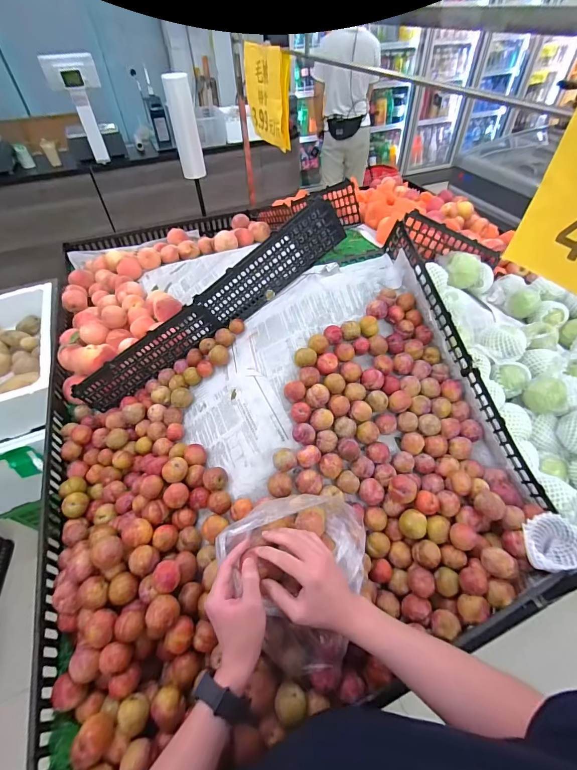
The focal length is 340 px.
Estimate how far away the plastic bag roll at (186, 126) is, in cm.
133.4
